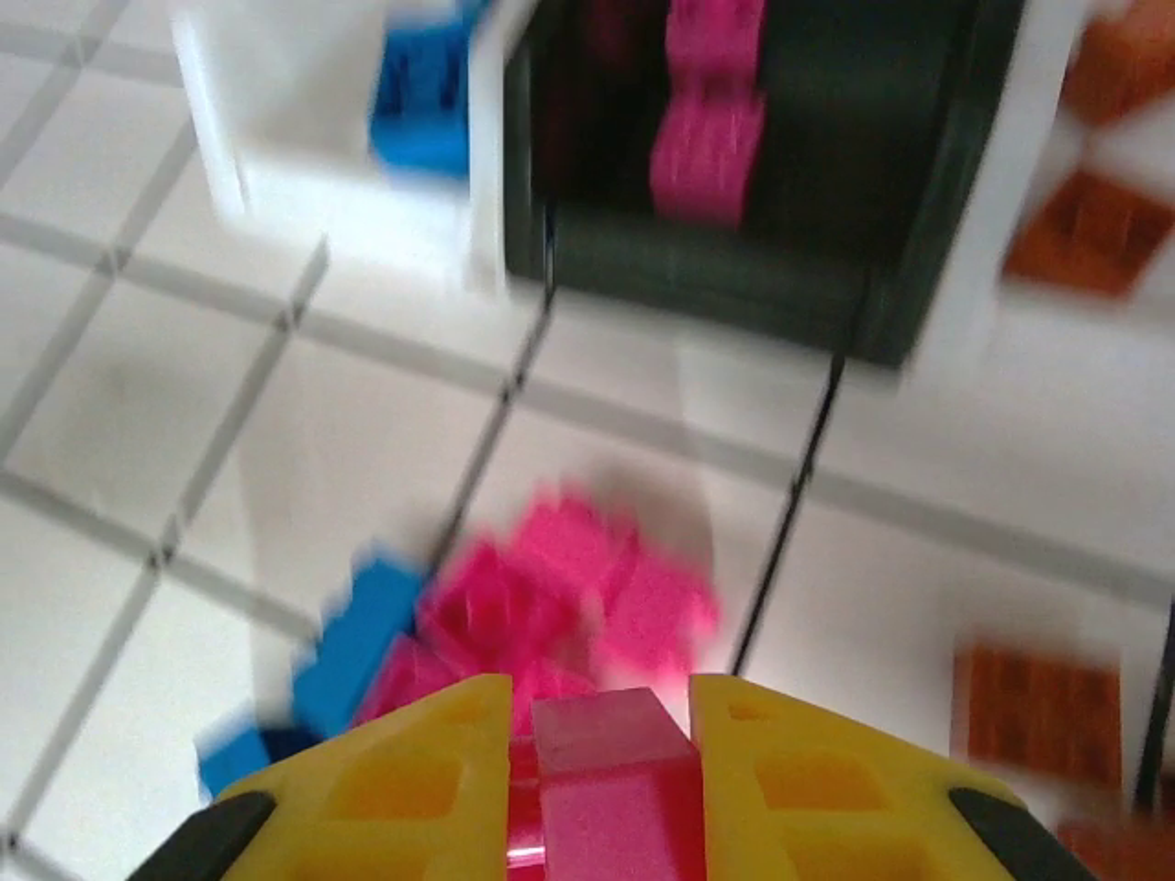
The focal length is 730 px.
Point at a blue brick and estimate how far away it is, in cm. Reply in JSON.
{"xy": [333, 683], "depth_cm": 19.6}
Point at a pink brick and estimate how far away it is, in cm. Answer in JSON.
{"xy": [707, 138], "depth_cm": 23.4}
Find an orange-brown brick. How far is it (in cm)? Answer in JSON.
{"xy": [1041, 714], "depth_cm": 16.7}
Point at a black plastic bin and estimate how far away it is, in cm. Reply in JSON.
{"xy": [884, 90], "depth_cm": 24.9}
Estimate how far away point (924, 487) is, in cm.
20.9
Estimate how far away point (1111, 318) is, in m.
0.167
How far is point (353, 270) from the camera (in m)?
0.281
